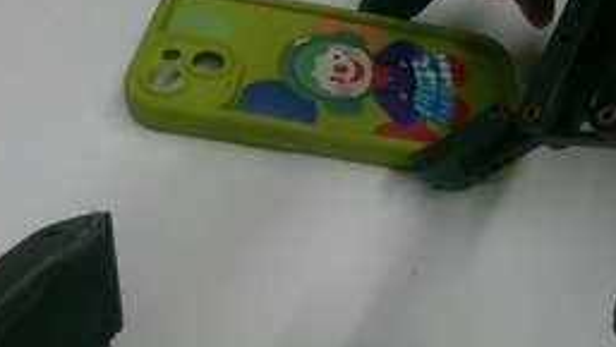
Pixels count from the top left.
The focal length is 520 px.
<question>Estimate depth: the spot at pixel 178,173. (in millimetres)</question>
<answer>About 185 millimetres.</answer>
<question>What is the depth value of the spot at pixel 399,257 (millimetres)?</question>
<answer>About 175 millimetres.</answer>
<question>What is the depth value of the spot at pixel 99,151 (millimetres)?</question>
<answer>About 187 millimetres.</answer>
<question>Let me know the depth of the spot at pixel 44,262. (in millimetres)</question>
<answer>About 71 millimetres.</answer>
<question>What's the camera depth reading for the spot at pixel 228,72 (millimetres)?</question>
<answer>About 201 millimetres.</answer>
